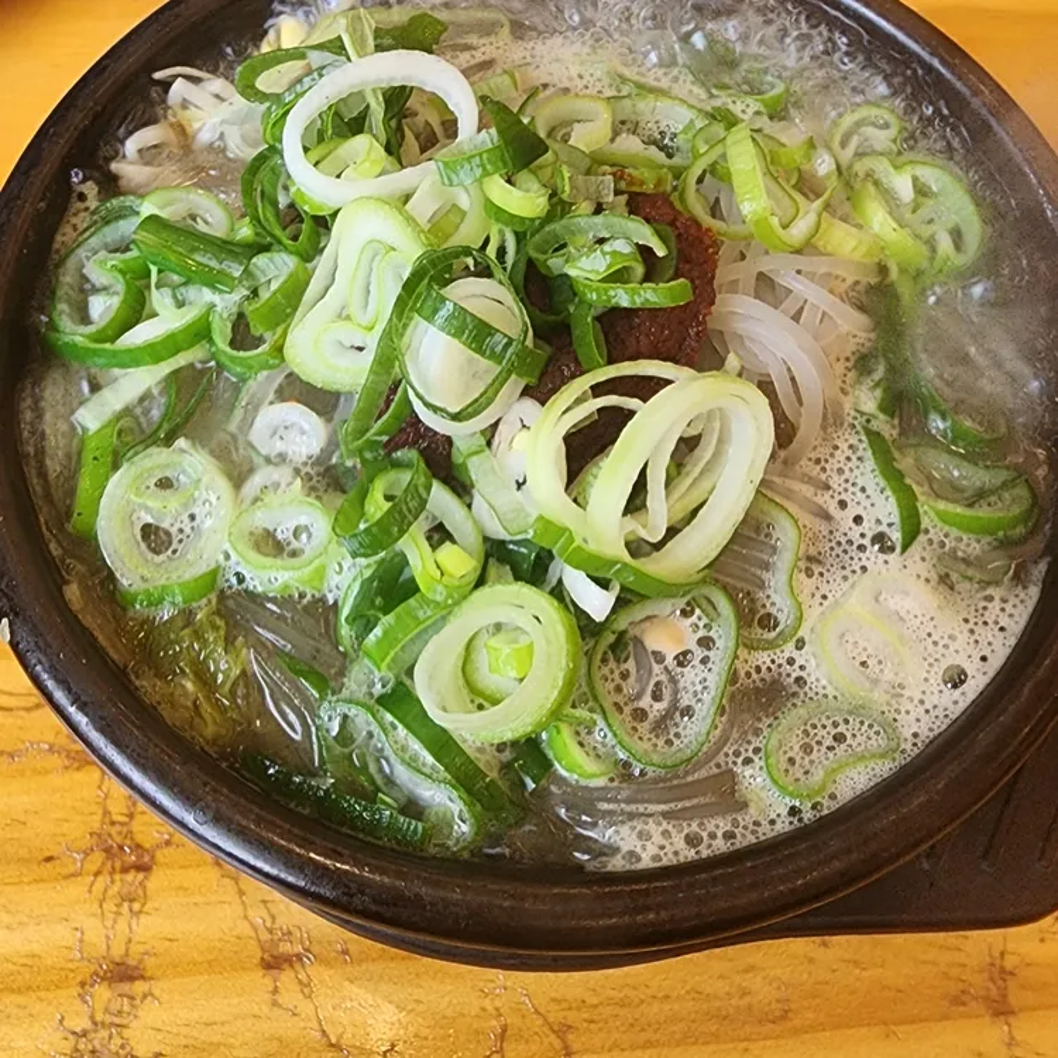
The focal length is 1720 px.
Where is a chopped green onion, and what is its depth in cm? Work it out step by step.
Pixel: (336, 804)
Opposite edges: (241, 765), (426, 842)
Size in the image = sqrt((426 - 241)**2 + (842 - 765)**2) = 200 px
Real size ~ 2.9 cm
Depth = focal length * real size / size in the image = 1720 * 2.9 / 200 = 24.9 cm
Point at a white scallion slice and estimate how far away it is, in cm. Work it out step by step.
Pixel: (361, 82)
Opposite edges: (291, 174), (454, 68)
Size in the image = sqrt((454 - 291)**2 + (174 - 68)**2) = 194 px
Real size ~ 3.0 cm
Depth = focal length * real size / size in the image = 1720 * 3.0 / 194 = 26.6 cm
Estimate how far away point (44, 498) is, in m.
0.264
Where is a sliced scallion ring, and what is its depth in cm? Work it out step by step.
Pixel: (651, 450)
Opposite edges: (540, 532), (769, 411)
Size in the image = sqrt((769 - 540)**2 + (532 - 411)**2) = 259 px
Real size ~ 3.8 cm
Depth = focal length * real size / size in the image = 1720 * 3.8 / 259 = 25.2 cm
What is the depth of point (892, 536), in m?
0.270
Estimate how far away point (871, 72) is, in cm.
31.4
